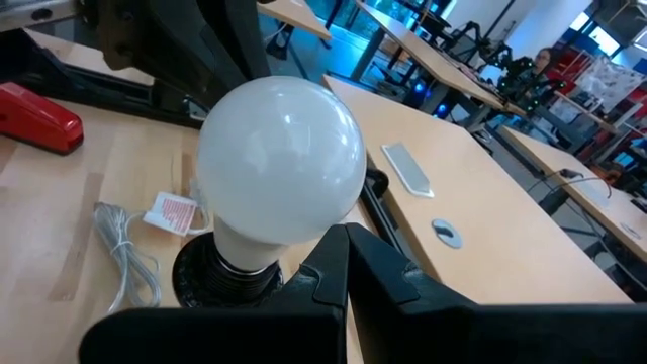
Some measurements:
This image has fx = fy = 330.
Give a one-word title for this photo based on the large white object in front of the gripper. Lightbulb
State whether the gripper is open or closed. The gripper's black fingers look closed, with their tips meeting.
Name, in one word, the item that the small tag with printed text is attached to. Cord
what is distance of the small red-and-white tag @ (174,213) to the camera roughly 409 mm
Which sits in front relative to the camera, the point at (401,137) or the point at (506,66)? the point at (401,137)
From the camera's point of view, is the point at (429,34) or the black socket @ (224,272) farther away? the point at (429,34)
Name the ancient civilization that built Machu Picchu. Machu Picchu was built by the Inca civilization.
